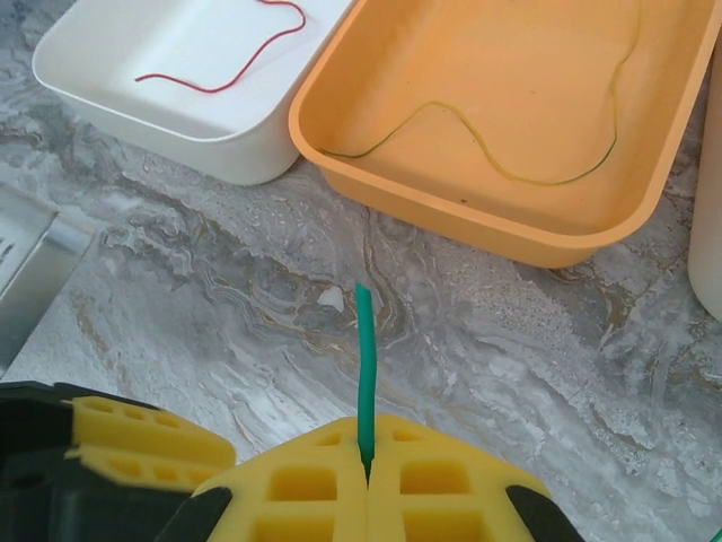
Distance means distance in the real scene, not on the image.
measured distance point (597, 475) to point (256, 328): 9.7 in
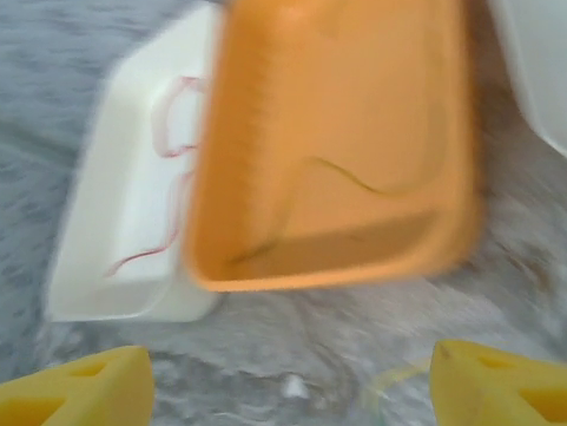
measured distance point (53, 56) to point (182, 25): 8.8 in
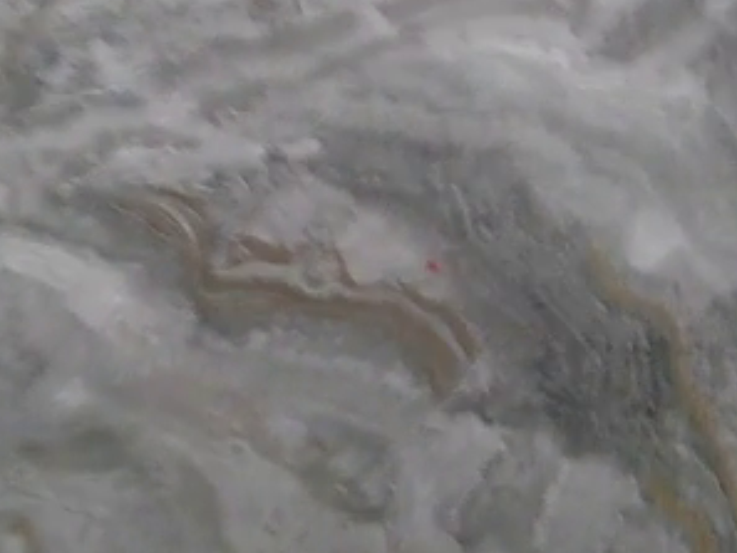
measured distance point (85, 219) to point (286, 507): 2.8 in
